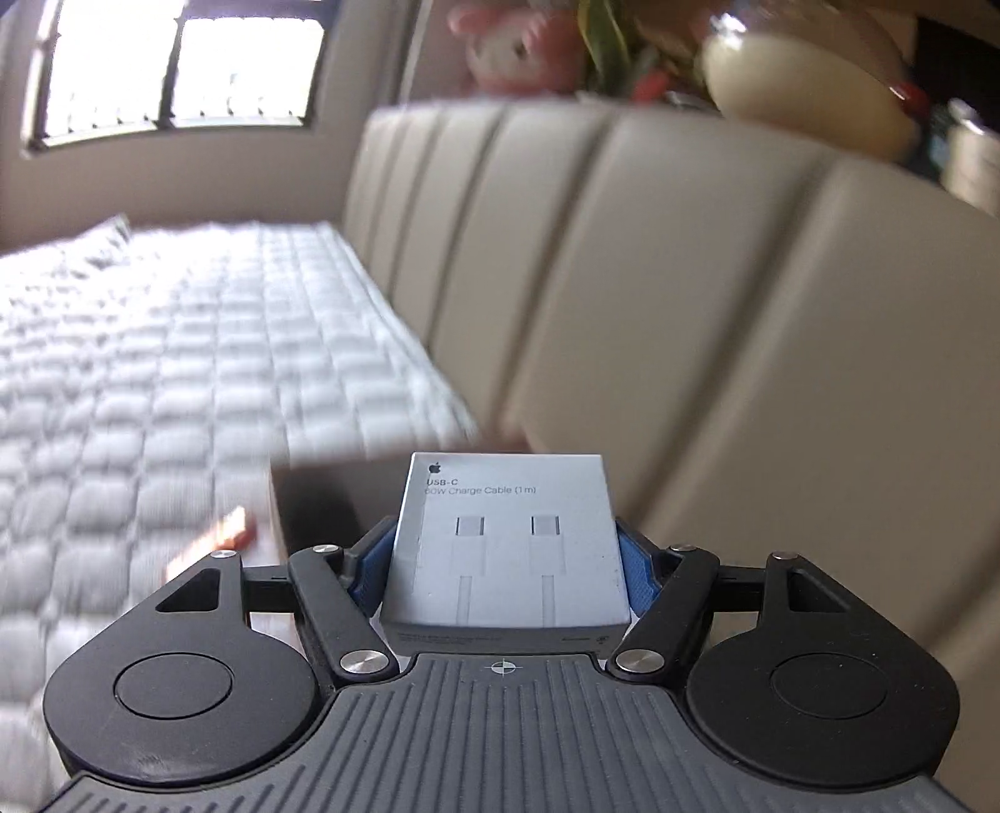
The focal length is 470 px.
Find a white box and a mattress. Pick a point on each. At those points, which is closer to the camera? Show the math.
White box: pixel (505, 554), depth ≈ 11.9 cm
Mattress: pixel (164, 365), depth ≈ 43.5 cm
Comparison: 11.9 < 43.5
Closer: white box
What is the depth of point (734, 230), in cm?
23.1
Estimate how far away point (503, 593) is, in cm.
11.0
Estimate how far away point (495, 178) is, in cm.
45.5
